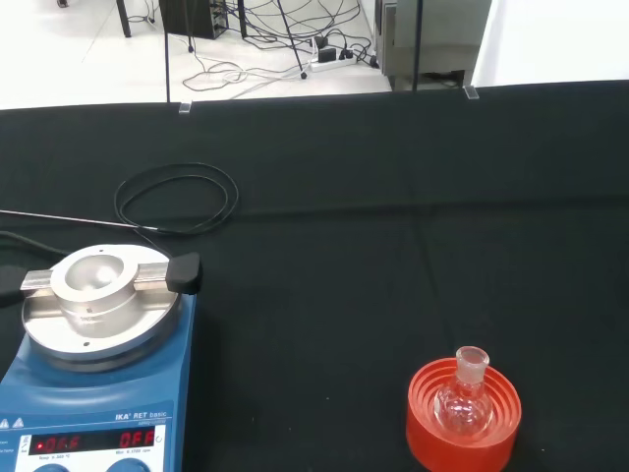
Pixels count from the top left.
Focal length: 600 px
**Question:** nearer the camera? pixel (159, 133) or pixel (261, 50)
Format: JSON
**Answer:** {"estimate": "pixel (159, 133)"}

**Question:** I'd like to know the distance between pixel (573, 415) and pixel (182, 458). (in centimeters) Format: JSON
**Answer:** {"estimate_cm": 36.1}

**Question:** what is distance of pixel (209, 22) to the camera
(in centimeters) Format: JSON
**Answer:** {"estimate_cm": 290.3}

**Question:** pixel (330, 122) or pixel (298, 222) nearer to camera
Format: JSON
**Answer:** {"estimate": "pixel (298, 222)"}

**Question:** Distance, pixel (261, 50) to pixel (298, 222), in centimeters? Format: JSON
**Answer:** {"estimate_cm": 225.8}

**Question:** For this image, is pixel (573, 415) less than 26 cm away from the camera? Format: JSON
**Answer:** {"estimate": false}

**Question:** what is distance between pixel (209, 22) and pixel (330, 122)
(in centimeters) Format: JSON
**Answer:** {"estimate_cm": 215.9}

